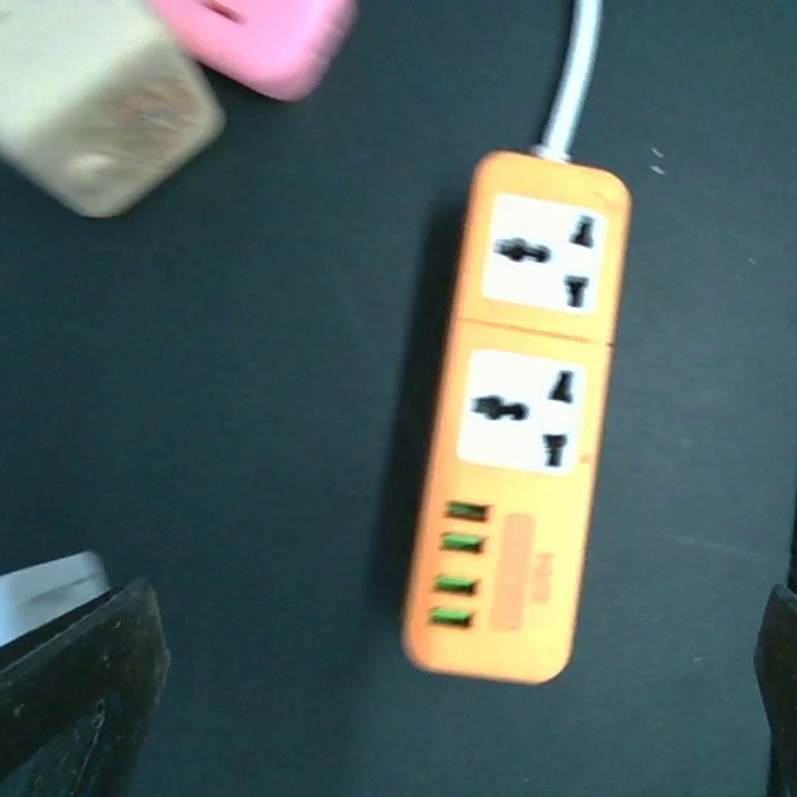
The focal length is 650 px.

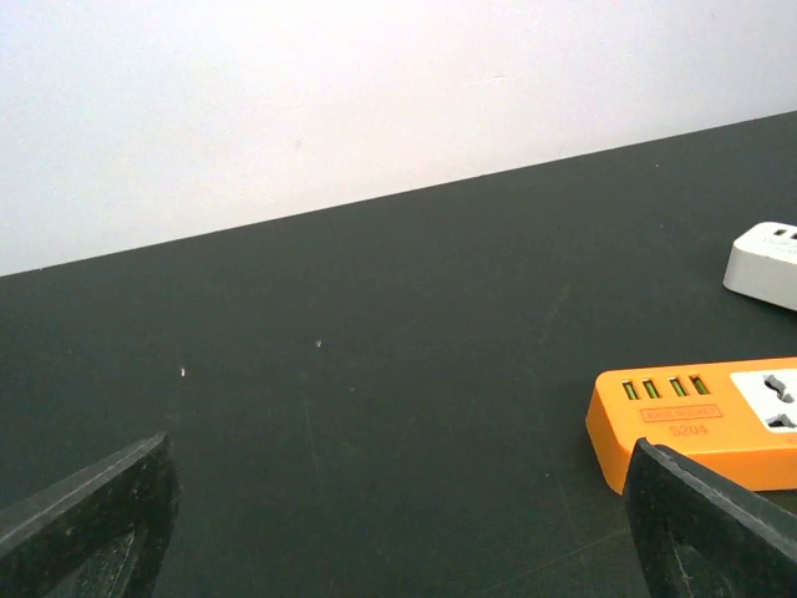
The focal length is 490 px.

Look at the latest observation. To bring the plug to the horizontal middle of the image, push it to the left.
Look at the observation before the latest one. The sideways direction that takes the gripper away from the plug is right.
